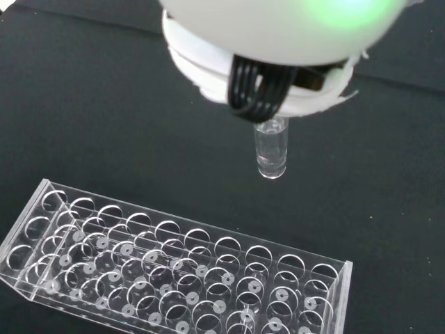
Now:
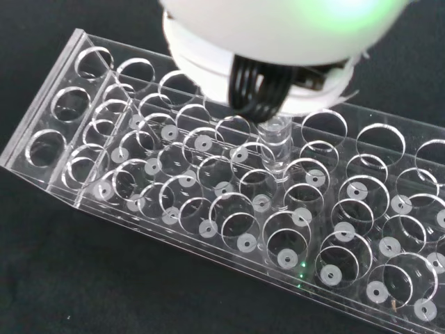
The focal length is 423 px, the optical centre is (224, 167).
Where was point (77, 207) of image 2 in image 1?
[32, 299]
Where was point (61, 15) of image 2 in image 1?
[25, 159]
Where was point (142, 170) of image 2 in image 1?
[81, 270]
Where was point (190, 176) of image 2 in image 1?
[116, 273]
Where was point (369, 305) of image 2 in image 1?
out of view
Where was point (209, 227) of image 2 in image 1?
[129, 309]
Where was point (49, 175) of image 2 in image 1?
[17, 275]
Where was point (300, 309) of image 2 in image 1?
out of view
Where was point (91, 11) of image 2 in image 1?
[48, 157]
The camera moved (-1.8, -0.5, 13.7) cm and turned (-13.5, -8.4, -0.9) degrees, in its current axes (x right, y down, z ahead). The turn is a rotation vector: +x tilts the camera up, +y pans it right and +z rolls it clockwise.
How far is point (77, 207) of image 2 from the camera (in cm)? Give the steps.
Same point in image 1: (32, 299)
Lens distortion: small
Corrected for the turn = (32, 299) rotated by (13.5, 8.4, 0.9) degrees = (108, 189)
Parallax in x = 108 - 77 = 31 px
Pixels from centre = 108 - 224 = -116 px
Depth = (focal length * move right - pixels from centre * move ahead) / parallax = (423 * (-1.8) - (-116) * 13.7) / 31 = (-761.4 - (-1589.2)) / 31 = 827.8 / 31 = 26.7 cm
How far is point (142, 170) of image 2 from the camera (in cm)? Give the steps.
Same point in image 1: (81, 270)
Lens distortion: small
Corrected for the turn = (81, 270) rotated by (13.5, 8.4, 0.9) degrees = (150, 165)
Parallax in x = 150 - 142 = 8 px, too small to triangulate
Depth by eye ~ 26.3 cm
